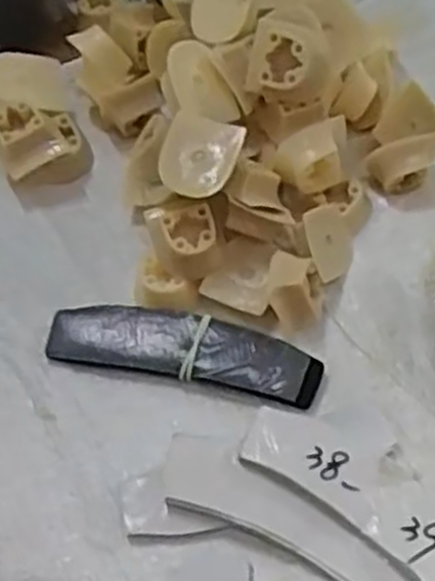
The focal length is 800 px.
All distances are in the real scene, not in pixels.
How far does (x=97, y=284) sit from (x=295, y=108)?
16.0 centimetres

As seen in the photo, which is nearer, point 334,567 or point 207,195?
point 334,567

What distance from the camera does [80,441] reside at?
17.50 inches

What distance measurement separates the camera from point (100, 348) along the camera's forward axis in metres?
0.471

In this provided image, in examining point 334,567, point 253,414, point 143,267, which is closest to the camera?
point 334,567

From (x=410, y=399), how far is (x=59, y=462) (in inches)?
7.74

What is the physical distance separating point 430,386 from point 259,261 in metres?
0.126

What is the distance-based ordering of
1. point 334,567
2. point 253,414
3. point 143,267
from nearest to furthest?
point 334,567, point 253,414, point 143,267

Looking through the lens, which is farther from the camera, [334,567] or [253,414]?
[253,414]

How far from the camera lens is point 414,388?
17.53 inches

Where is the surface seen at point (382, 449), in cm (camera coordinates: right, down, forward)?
(8.7, 8.4, 41.5)

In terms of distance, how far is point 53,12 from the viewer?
604 mm

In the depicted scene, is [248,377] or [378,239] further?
[378,239]

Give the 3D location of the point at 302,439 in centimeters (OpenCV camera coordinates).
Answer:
(4.4, 7.7, 41.2)

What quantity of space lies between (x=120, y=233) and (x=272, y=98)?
0.126 metres

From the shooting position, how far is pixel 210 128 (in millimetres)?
470

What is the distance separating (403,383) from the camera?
17.60 inches

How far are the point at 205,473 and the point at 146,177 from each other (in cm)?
20.1

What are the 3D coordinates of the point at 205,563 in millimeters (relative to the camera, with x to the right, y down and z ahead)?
(-7, 138, 398)

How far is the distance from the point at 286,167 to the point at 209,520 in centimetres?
21.9

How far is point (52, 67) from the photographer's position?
583mm

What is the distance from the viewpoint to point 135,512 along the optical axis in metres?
0.412

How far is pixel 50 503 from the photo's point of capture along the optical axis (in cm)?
42.2
